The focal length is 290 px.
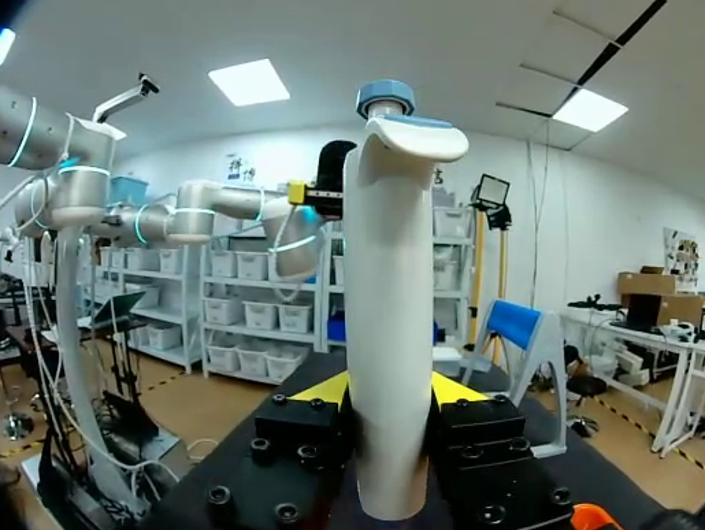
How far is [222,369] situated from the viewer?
2.346 meters

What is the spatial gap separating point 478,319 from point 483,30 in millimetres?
2455

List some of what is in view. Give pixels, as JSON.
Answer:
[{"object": "pipette", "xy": [390, 251]}]

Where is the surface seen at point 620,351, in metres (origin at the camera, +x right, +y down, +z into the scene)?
(2.774, 0.918, 1.940)

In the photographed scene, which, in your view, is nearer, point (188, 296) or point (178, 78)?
point (178, 78)

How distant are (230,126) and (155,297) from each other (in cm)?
216.6

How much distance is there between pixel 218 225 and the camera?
243.9 cm

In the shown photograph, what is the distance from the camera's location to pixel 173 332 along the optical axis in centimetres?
275.0

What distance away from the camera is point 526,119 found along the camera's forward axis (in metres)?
2.181

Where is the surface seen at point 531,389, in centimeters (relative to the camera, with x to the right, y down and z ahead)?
(169.2, 121.7, 220.2)

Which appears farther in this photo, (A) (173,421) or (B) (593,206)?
(B) (593,206)

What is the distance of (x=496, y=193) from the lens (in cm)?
193.8

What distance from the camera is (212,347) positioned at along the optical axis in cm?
234.1

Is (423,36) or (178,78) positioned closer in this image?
(423,36)

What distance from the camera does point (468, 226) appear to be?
2.181m

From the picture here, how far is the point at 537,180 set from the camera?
2.551 meters

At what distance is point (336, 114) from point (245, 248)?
5.388 feet

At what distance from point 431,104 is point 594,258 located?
8.078 feet
